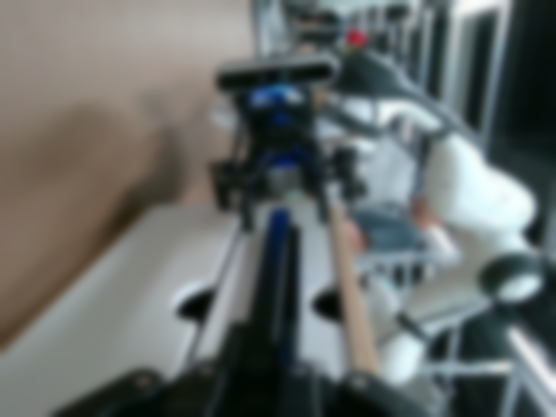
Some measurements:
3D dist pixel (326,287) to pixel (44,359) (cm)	16
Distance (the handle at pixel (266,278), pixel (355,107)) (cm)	35
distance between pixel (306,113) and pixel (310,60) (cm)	5
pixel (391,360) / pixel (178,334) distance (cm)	66
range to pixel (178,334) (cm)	20
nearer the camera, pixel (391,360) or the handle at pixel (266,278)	handle at pixel (266,278)
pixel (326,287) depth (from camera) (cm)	23
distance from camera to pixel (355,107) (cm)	47
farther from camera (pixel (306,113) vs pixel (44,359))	pixel (306,113)
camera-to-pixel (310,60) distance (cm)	29
